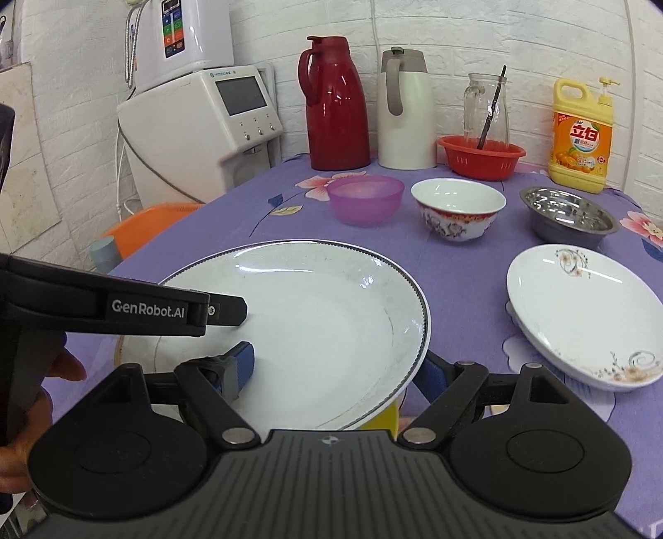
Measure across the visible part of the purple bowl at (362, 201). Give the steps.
Actual size ≈ 8.7 cm
Opposite edges: (330, 200), (400, 200)
Size in the image = 400 - 330 = 70 px
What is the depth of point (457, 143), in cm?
59.3
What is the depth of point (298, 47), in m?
0.652
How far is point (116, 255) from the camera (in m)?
0.473
